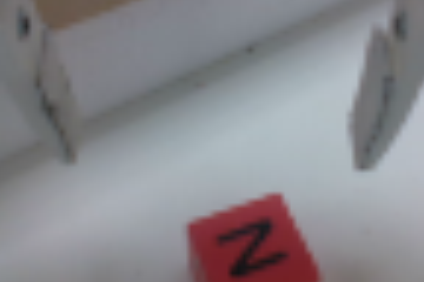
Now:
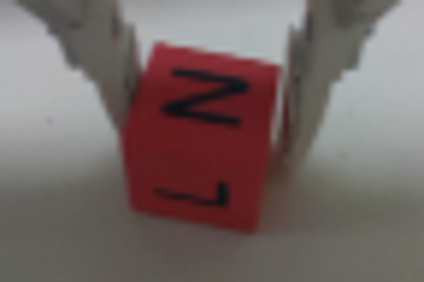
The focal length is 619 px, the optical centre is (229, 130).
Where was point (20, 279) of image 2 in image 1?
out of view
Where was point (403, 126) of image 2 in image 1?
[398, 185]
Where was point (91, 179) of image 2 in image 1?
out of view
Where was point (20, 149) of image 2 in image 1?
out of view
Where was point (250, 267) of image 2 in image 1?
out of view
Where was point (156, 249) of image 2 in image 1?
out of view
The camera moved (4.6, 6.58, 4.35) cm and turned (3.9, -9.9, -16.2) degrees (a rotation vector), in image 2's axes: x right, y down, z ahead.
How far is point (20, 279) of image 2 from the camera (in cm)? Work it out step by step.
In image 1: out of view, so can't triangulate
Depth ≈ 15.9 cm
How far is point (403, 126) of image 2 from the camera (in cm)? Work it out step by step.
In image 1: (398, 185)
Lens distortion: small
Without the rotation = (398, 185) rotated by (-3.9, 9.9, 16.2) degrees = (490, 297)
Disparity in y = 297 - 126 = 171 px
Pixels from centre = 297 - 130 = 167 px
Depth = (focal length * move down - pixels from centre * move ahead) / disparity = (619 * 6.58 - 167 * 4.35) / 171 = (4073.02 - 726.45) / 171 = 3346.57 / 171 = 19.6 cm
